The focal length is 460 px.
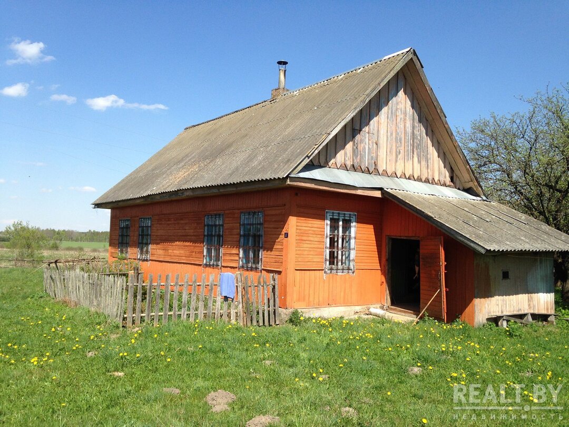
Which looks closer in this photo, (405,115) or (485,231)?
(485,231)

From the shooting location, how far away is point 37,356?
23.5 ft

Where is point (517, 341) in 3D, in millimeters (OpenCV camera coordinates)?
(4551, 2510, 9031)

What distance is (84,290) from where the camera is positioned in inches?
436

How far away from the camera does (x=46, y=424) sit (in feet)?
15.5

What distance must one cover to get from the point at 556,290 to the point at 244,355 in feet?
56.2

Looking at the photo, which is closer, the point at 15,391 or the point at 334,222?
the point at 15,391

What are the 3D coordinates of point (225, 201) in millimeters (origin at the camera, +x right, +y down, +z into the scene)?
(-1645, -347, 12930)

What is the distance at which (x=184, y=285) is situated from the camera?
920 cm

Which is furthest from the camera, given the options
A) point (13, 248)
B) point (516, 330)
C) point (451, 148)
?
point (13, 248)

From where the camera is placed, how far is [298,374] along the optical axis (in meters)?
6.38

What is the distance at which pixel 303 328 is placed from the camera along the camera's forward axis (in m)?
9.45

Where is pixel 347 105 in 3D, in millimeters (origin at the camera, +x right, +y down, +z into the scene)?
(1639, -2794, 11914)

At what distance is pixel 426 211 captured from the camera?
10391 mm

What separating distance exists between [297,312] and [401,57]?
7393 millimetres

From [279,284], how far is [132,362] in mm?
4593

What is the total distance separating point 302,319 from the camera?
10.1m

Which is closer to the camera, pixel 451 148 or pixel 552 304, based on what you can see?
pixel 552 304

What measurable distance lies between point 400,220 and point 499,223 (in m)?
2.49

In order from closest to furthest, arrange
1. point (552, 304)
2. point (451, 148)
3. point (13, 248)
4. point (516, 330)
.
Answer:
1. point (516, 330)
2. point (552, 304)
3. point (451, 148)
4. point (13, 248)

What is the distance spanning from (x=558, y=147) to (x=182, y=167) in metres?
12.6

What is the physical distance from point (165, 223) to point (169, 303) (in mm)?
4985

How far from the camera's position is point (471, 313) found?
33.3 feet
